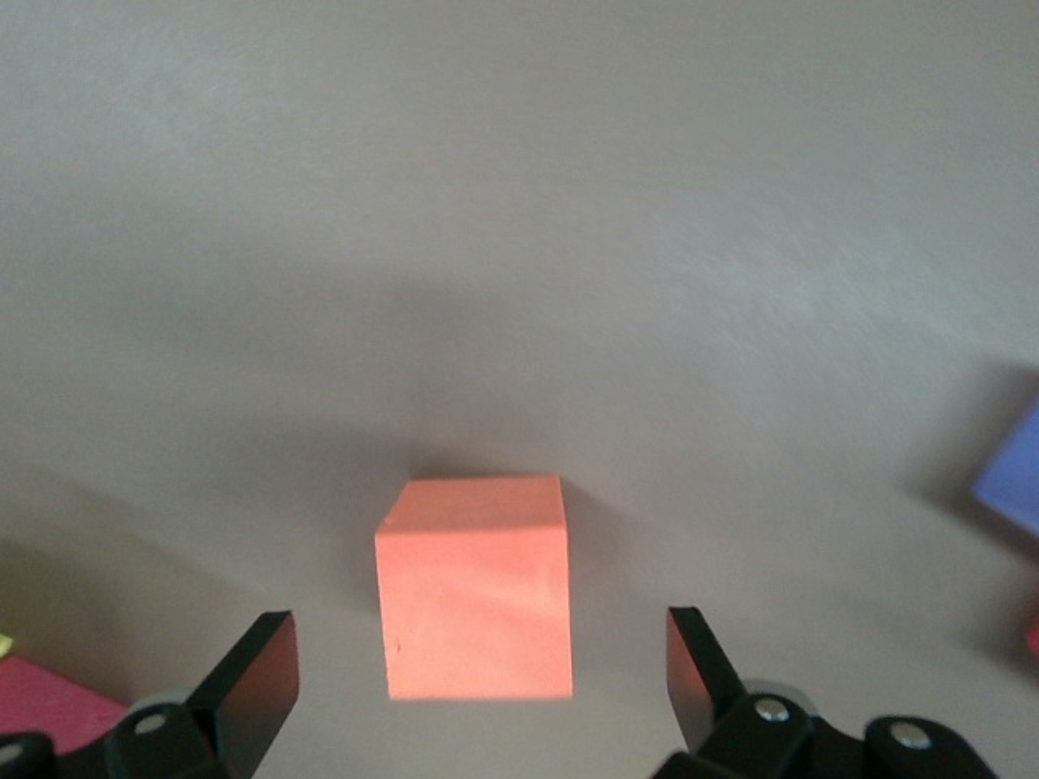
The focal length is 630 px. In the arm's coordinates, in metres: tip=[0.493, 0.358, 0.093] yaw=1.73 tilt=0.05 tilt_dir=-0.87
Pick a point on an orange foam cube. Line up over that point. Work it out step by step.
Orange foam cube: pixel (476, 585)
Going straight down, the gripper lands at: (494, 559)
Error right in the image ≈ -0.006 m
Error up in the image ≈ -0.009 m
Image right, in the arm's axes = (cos(yaw), sin(yaw)) = (cos(1.73), sin(1.73)) = (-0.159, 0.987)
Image up, in the arm's axes = (-sin(yaw), cos(yaw)) = (-0.987, -0.159)
Move = error right × image right + error up × image up = -0.006 × (-0.159, 0.987) + (-0.009) × (-0.987, -0.159) = (0.010, -0.004) m
Target = tip + move = (0.493, 0.358) + (0.010, -0.004) = (0.503, 0.354) m
Distance to move = √(0.010² + (-0.004)²) = 0.011 m
Lined up before moving (within 0.02 m)? 0.011 < 0.02, so yes
